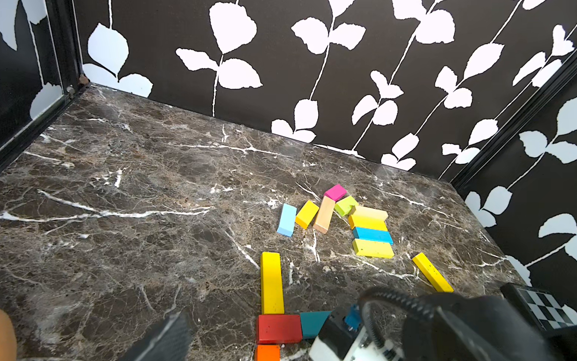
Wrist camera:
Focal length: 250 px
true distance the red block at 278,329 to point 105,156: 391 mm
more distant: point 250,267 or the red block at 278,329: Point 250,267
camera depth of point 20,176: 379 mm
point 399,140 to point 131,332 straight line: 796 mm
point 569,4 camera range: 578 mm
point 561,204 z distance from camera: 642 mm
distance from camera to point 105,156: 452 mm
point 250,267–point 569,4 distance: 953 mm
